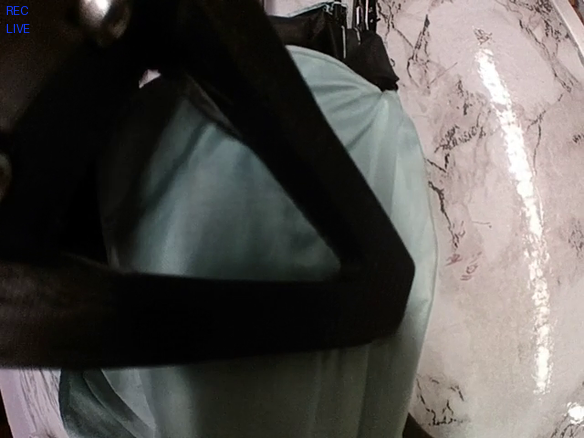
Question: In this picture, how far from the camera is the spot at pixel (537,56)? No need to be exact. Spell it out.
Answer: Seven centimetres

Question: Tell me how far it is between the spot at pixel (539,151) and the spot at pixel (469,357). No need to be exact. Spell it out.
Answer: Seven centimetres

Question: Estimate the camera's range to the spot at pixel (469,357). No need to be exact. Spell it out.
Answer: Eight centimetres

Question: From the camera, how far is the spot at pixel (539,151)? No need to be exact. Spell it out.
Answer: Seven centimetres

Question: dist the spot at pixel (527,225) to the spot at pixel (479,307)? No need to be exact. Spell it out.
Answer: Three centimetres

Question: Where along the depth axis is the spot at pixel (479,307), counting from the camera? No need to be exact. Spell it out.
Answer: Eight centimetres

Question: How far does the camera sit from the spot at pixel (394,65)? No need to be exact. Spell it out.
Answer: Ten centimetres

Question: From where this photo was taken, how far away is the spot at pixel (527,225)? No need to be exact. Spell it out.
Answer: Eight centimetres

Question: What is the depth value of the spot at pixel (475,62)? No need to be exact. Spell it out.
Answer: Eight centimetres

